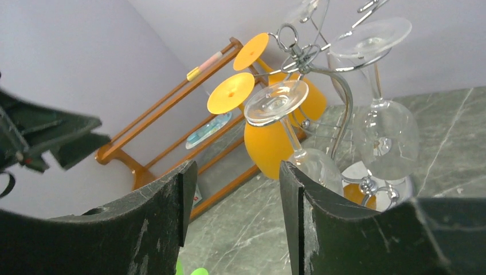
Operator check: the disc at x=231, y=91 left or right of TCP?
left

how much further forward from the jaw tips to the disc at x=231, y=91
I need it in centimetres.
18.2

